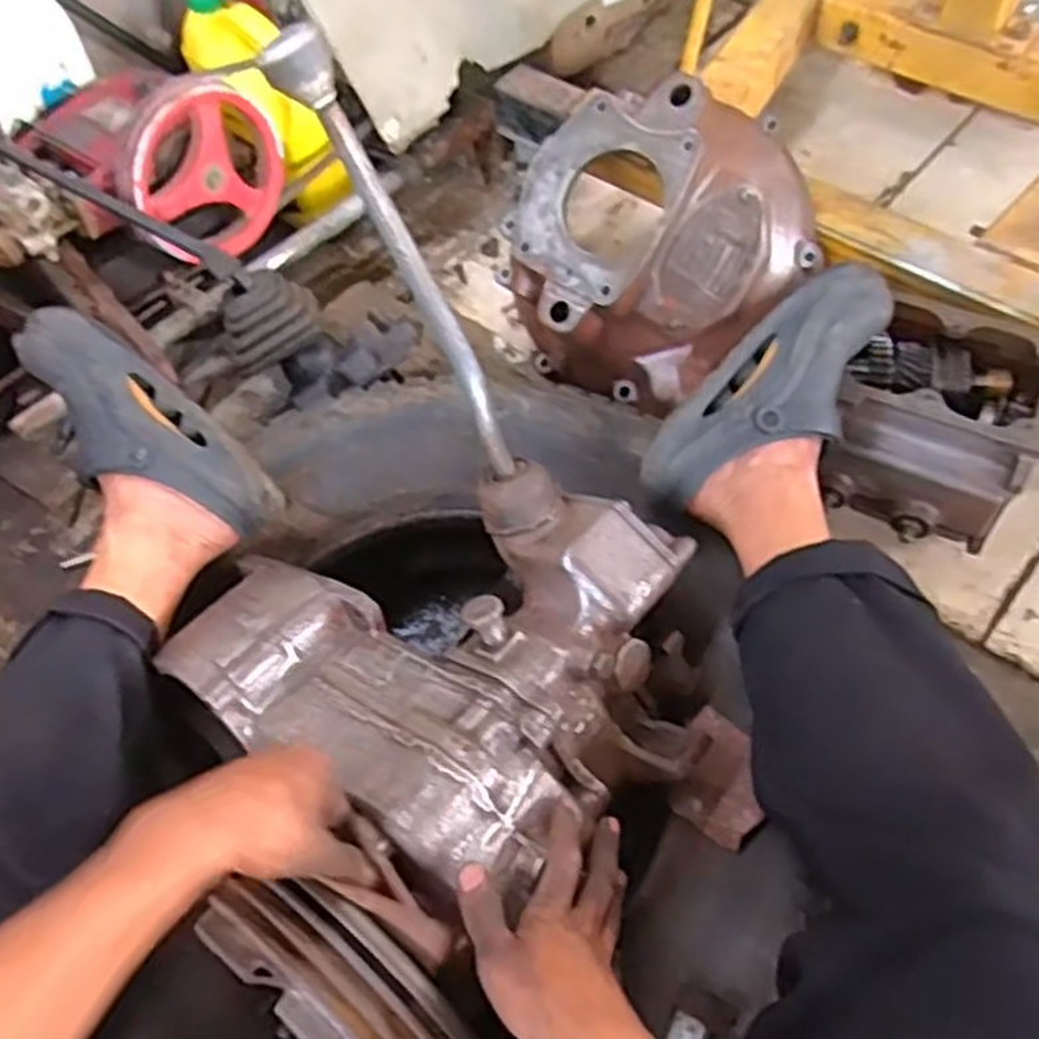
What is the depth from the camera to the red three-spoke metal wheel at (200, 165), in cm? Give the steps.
Edges: (128, 130), (279, 202)
Physical span across the line of sight ≈ 18.3 cm
Apparent span = sqrt((279 - 128)^2 + (202 - 130)^2) = 167 px
Focal length ≈ 910 px
Distance from the camera = focal length * physical span / apparent span = 910 * 18.3 / 167 = 99.7 cm
